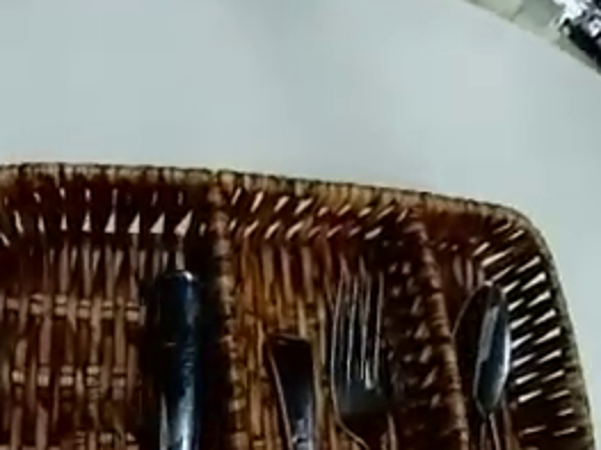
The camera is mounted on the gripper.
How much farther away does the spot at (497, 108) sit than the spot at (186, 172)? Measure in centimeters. approximately 22.5 centimeters
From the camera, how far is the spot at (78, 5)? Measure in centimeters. approximately 26.3 centimeters
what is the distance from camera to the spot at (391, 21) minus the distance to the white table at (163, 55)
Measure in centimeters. approximately 12.5 centimeters
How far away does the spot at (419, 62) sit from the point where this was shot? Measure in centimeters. approximately 36.6 centimeters
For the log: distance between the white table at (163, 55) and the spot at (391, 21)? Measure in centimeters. approximately 21.6 centimeters
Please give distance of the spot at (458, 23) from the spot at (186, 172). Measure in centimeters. approximately 40.1 centimeters
